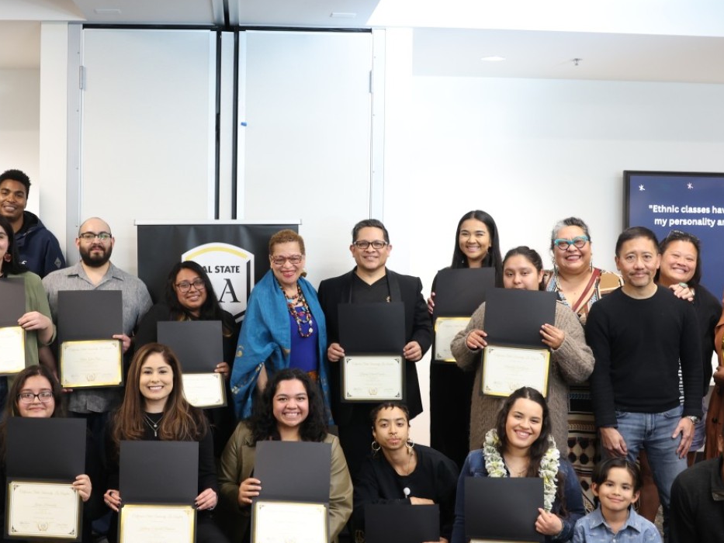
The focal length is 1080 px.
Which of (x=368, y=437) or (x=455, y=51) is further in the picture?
(x=455, y=51)

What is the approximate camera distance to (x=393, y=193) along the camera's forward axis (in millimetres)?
5565

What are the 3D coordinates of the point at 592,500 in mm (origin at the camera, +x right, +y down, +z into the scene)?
(924, 924, 4417)

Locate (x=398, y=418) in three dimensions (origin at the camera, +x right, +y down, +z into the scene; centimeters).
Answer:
(13, 54, 401)

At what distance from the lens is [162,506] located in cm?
369

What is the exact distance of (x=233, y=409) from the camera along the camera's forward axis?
453 cm

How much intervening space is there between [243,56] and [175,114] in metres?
0.45

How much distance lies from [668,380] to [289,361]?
1.51m

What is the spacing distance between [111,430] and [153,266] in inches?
55.5

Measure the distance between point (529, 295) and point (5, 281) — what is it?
2.03 meters

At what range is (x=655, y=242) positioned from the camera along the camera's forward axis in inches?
168

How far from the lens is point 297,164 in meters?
5.49

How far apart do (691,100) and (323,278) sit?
120 inches

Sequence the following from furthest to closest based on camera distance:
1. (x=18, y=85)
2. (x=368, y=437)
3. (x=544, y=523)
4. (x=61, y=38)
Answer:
(x=18, y=85) → (x=61, y=38) → (x=368, y=437) → (x=544, y=523)

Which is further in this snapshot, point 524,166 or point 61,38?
point 524,166

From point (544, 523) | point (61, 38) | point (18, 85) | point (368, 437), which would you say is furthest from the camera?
point (18, 85)

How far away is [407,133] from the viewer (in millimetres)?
5593

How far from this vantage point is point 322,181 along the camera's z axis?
5509 mm

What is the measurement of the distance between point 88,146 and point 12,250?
40.7 inches

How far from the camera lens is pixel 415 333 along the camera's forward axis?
4.78 metres

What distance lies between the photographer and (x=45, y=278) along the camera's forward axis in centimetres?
465

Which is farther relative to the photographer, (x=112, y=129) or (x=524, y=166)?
(x=524, y=166)

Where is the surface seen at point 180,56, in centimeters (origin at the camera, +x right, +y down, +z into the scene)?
(-92, -109, 543)
